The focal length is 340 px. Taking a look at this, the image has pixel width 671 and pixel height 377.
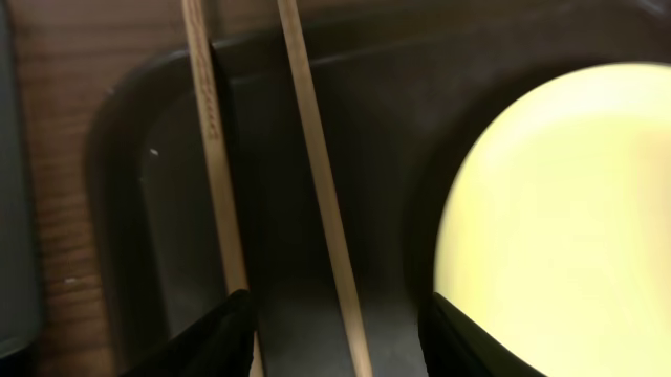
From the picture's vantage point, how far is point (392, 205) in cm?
15.1

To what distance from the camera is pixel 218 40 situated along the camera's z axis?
0.16 m

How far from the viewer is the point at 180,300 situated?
0.456ft

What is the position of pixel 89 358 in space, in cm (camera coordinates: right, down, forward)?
(-9.8, 6.7, 13.2)

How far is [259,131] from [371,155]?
5.2 cm

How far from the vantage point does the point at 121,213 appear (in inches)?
5.63

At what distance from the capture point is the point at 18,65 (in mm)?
151

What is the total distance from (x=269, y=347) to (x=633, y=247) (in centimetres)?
15.9

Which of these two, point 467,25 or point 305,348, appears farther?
point 467,25

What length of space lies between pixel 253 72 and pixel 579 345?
18.2cm

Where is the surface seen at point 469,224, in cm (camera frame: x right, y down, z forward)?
(5.3, 1.4, 13.8)

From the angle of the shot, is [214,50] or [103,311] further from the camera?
[214,50]

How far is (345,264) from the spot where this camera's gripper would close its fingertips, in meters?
0.05

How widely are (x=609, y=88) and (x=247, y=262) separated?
0.560 feet

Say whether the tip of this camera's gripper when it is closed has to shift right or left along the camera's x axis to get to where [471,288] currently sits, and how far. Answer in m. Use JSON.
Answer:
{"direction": "right", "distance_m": 0.054}

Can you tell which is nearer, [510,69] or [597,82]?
[597,82]

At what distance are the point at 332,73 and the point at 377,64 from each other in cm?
2.2

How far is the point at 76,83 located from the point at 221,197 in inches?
3.50

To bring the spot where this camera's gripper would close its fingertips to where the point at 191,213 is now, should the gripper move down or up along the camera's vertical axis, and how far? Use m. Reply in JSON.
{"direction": "up", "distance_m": 0.023}

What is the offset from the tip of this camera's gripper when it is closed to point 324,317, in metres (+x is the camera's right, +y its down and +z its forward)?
(-0.005, 0.020, 0.046)

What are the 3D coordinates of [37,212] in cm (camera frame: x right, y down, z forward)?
(-12.5, 1.0, 14.0)

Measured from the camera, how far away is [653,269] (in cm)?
14.3

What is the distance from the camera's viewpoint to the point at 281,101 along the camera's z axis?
157 millimetres

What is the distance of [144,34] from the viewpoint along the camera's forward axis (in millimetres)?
163

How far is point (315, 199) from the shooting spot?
15.0 centimetres
